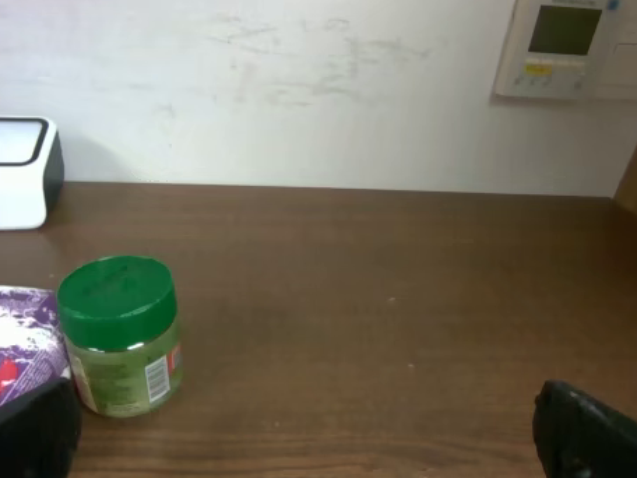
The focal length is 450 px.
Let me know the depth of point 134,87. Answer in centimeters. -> Roughly 54.8 cm.
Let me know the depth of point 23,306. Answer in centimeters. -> Roughly 27.8 cm.
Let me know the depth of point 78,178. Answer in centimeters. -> Roughly 59.2 cm.
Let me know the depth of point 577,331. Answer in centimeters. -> Roughly 41.1 cm.
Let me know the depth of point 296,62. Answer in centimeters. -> Roughly 56.1 cm.
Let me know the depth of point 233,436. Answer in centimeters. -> Roughly 27.9 cm.
